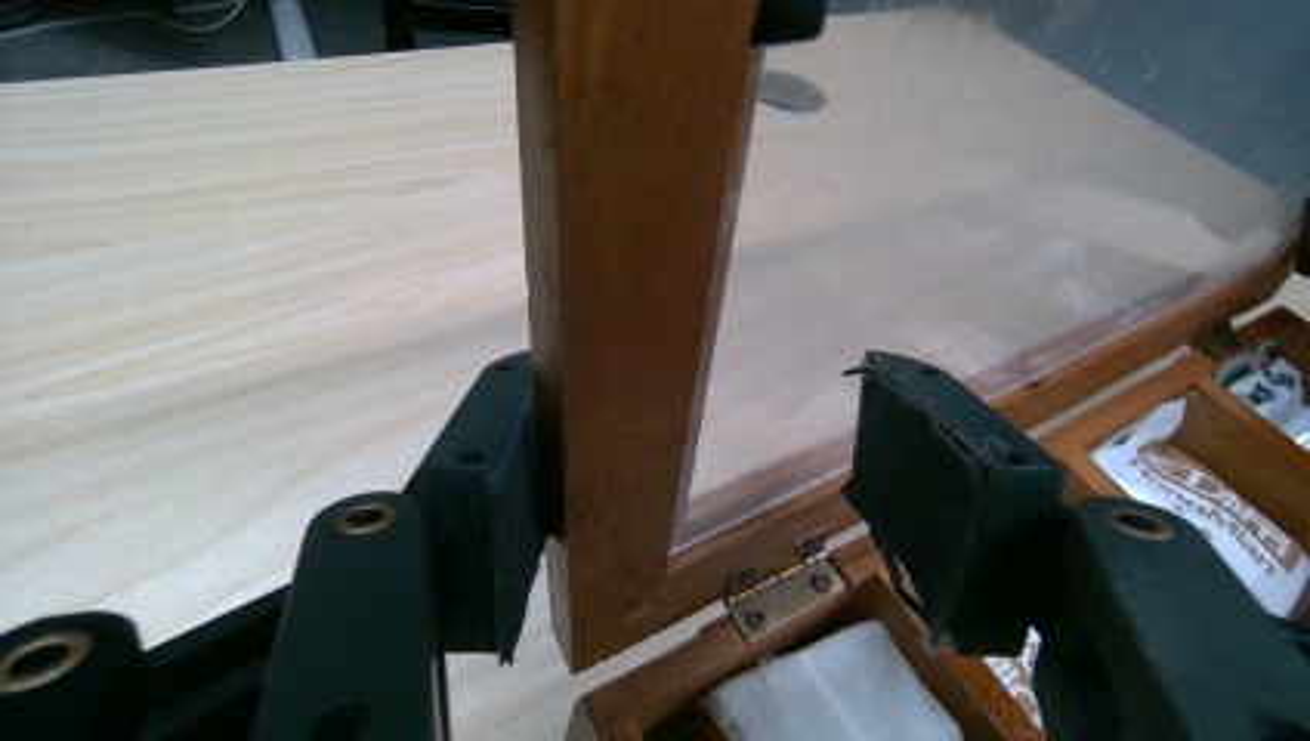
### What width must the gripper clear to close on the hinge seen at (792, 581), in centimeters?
1.1 centimeters

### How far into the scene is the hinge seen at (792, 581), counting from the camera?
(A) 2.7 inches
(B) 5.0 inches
(B) 5.0 inches

